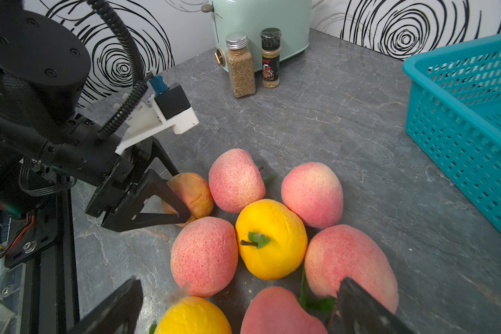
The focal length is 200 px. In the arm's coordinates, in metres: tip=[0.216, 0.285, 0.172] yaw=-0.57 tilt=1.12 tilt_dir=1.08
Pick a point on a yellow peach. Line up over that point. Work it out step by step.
Yellow peach: at (194, 316)
Going straight down, the gripper lands at: (260, 291)
Error right in the image ≈ -0.053 m
Error up in the image ≈ -0.017 m
Image right, in the arm's axes = (cos(yaw), sin(yaw)) = (cos(-0.57), sin(-0.57)) = (0.842, -0.540)
Image up, in the arm's axes = (-sin(yaw), cos(yaw)) = (0.540, 0.842)
Move = error right × image right + error up × image up = -0.053 × (0.842, -0.540) + (-0.017) × (0.540, 0.842) = (-0.054, 0.014) m
Target = tip + move = (0.216, 0.285) + (-0.054, 0.014) = (0.162, 0.299) m
Length of the move = √((-0.054)² + 0.014²) = 0.056 m
Lined up to begin with (within 0.02 m)? 0.056 ≥ 0.02, so no
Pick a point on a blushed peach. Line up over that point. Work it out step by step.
Blushed peach: at (348, 259)
Going straight down, the gripper lands at: (260, 291)
Error right in the image ≈ 0.080 m
Error up in the image ≈ 0.020 m
Image right, in the arm's axes = (cos(yaw), sin(yaw)) = (cos(-0.57), sin(-0.57)) = (0.842, -0.540)
Image up, in the arm's axes = (-sin(yaw), cos(yaw)) = (0.540, 0.842)
Move = error right × image right + error up × image up = 0.080 × (0.842, -0.540) + 0.020 × (0.540, 0.842) = (0.078, -0.026) m
Target = tip + move = (0.216, 0.285) + (0.078, -0.026) = (0.294, 0.259) m
Length of the move = √(0.078² + (-0.026)²) = 0.082 m
Lined up to begin with (within 0.02 m)? 0.082 ≥ 0.02, so no
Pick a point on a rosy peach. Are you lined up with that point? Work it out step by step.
Rosy peach: at (279, 313)
Going straight down, the gripper lands at: (260, 291)
Error right in the image ≈ 0.016 m
Error up in the image ≈ -0.016 m
Image right, in the arm's axes = (cos(yaw), sin(yaw)) = (cos(-0.57), sin(-0.57)) = (0.842, -0.540)
Image up, in the arm's axes = (-sin(yaw), cos(yaw)) = (0.540, 0.842)
Move = error right × image right + error up × image up = 0.016 × (0.842, -0.540) + (-0.016) × (0.540, 0.842) = (0.005, -0.022) m
Target = tip + move = (0.216, 0.285) + (0.005, -0.022) = (0.221, 0.263) m
Length of the move = √(0.005² + (-0.022)²) = 0.023 m
Lined up (within 0.02 m)? 0.023 ≥ 0.02, so no
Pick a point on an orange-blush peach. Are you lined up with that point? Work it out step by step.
Orange-blush peach: at (194, 191)
Going straight down, the gripper lands at: (260, 291)
Error right in the image ≈ -0.078 m
Error up in the image ≈ 0.101 m
Image right, in the arm's axes = (cos(yaw), sin(yaw)) = (cos(-0.57), sin(-0.57)) = (0.842, -0.540)
Image up, in the arm's axes = (-sin(yaw), cos(yaw)) = (0.540, 0.842)
Move = error right × image right + error up × image up = -0.078 × (0.842, -0.540) + 0.101 × (0.540, 0.842) = (-0.011, 0.127) m
Target = tip + move = (0.216, 0.285) + (-0.011, 0.127) = (0.205, 0.412) m
Length of the move = √((-0.011)² + 0.127²) = 0.127 m
Lined up (within 0.02 m)? 0.127 ≥ 0.02, so no
